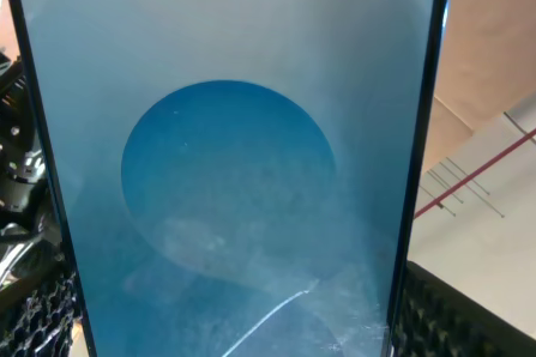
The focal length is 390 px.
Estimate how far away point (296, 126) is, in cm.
7.9
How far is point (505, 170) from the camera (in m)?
2.482
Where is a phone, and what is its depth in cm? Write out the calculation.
Position in the image: (230, 43)
Opposite edges: (42, 141), (423, 141)
Span in the image = 423 - 42 = 381 px
Actual span ≈ 7.8 cm
Depth = focal length * actual span / span in the image = 390 * 7.8 / 381 = 8.0 cm
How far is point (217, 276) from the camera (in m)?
0.091
